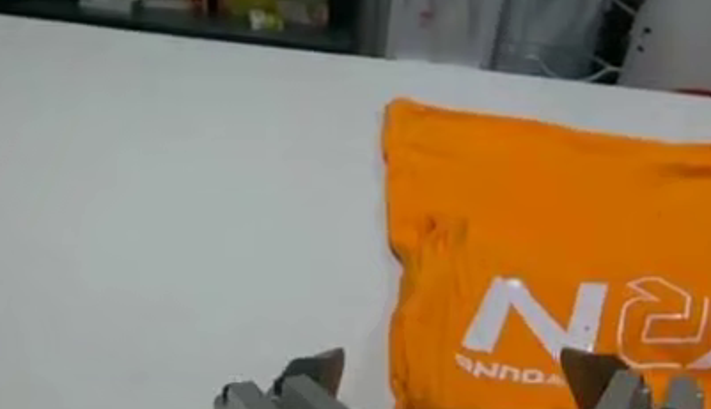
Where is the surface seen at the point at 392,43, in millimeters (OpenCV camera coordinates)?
(104, -428, 1566)

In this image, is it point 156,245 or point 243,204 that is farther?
point 243,204

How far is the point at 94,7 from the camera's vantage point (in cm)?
161.8

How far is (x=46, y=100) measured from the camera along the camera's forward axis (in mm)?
438

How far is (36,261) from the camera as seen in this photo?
296 millimetres

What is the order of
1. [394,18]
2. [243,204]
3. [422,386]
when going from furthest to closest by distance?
1. [394,18]
2. [243,204]
3. [422,386]

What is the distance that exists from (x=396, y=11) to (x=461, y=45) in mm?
206

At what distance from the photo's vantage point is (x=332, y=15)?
5.962ft

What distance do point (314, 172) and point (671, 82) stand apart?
82.58 inches

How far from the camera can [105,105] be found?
0.439 metres

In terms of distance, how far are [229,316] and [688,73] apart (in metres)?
2.250

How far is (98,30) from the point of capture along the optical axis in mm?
556

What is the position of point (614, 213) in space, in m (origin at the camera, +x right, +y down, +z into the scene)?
(0.175, 0.006, 0.375)

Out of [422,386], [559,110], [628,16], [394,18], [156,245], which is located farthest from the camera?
[628,16]

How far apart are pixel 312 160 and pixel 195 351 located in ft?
0.580

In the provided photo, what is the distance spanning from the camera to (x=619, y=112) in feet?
1.752

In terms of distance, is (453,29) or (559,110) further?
(453,29)

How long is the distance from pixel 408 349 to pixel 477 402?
0.125ft

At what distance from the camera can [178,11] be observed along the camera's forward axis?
1.719 meters

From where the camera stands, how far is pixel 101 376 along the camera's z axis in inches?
9.52

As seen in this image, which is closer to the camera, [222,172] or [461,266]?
[461,266]

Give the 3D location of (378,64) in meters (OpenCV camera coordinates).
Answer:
(0.024, -0.134, 0.565)

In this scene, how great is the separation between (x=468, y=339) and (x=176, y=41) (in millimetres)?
417
